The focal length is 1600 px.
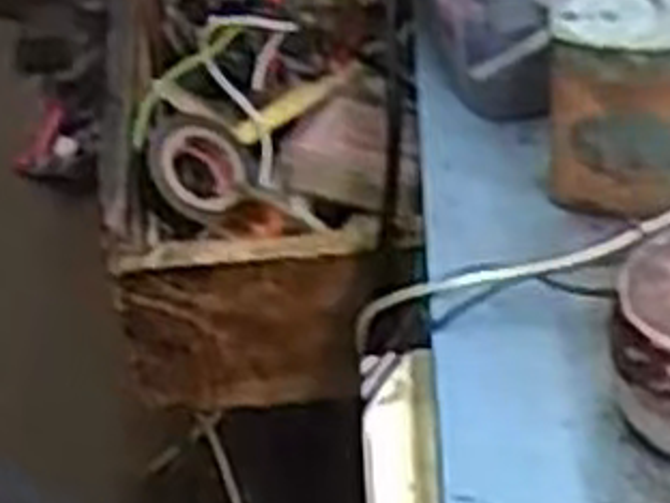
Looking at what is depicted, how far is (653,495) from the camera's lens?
1.601ft

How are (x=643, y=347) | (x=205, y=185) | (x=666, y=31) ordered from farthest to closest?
(x=205, y=185) > (x=666, y=31) > (x=643, y=347)

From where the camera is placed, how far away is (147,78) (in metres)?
0.810

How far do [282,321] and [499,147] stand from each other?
156 mm

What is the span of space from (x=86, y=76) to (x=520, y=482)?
4.878 ft

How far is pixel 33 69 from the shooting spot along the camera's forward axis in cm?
191.7

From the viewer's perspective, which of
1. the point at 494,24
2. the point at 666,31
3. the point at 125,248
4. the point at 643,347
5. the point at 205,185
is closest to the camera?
the point at 643,347

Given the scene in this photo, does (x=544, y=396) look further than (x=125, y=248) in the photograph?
No

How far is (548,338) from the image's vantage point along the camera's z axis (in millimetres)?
545

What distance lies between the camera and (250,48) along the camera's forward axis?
2.690ft

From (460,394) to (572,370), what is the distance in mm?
38

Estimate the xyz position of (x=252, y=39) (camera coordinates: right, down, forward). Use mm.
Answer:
(-42, -106, 815)

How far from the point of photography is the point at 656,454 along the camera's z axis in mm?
497

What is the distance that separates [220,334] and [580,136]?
23.1 centimetres

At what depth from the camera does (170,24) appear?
819 millimetres

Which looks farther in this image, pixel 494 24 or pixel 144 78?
pixel 144 78

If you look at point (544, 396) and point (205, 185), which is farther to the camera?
point (205, 185)

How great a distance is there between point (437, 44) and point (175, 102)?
0.230 metres

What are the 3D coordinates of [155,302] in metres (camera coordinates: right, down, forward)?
(-0.079, 0.022, 0.710)

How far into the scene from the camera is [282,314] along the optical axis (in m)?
0.713

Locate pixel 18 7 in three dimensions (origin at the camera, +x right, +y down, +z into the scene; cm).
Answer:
(-37.3, -28.6, 191.1)

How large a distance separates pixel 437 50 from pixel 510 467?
185 millimetres

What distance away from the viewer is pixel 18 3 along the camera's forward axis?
6.293 ft
